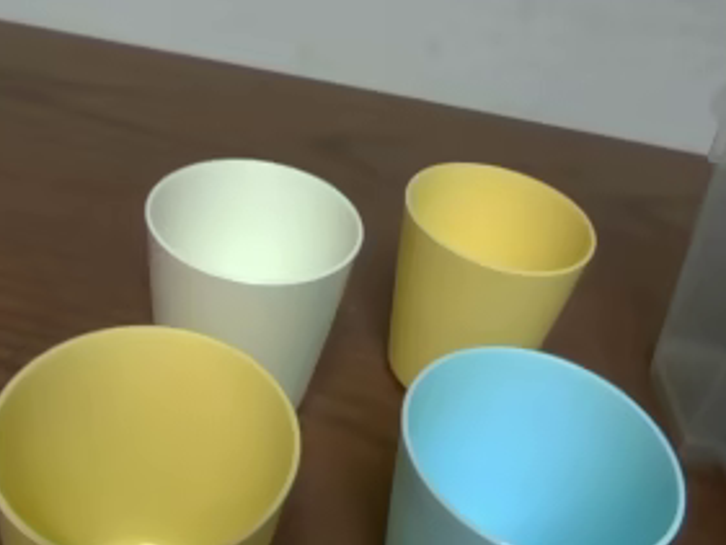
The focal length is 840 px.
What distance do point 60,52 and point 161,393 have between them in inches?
16.14

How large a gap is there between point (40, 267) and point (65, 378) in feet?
0.563

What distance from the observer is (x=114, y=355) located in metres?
0.238

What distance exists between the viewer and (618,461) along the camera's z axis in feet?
0.829

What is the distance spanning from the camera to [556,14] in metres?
0.575

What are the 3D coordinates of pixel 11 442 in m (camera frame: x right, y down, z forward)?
(-0.091, 0.044, 0.216)

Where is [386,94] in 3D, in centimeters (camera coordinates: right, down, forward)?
(1.7, -13.2, 61.6)

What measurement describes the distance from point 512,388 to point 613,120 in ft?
1.325

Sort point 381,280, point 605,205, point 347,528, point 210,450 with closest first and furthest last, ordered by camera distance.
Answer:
point 210,450 → point 347,528 → point 381,280 → point 605,205

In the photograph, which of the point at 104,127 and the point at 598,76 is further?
the point at 598,76

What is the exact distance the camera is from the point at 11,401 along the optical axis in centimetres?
21.5

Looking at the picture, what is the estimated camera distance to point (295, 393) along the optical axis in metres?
0.328

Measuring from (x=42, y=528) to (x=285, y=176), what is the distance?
0.152 metres

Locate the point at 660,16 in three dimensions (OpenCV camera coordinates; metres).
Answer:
(0.204, -0.176, 0.570)

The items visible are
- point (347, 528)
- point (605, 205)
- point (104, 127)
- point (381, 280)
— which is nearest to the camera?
point (347, 528)

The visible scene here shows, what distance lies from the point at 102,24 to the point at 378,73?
0.682 feet

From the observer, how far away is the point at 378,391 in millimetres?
361

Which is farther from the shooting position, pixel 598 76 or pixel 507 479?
pixel 598 76

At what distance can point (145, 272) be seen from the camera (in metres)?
0.398

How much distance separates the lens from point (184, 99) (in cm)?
55.4

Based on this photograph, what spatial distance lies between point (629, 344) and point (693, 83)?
0.861ft

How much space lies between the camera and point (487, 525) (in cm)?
28.9
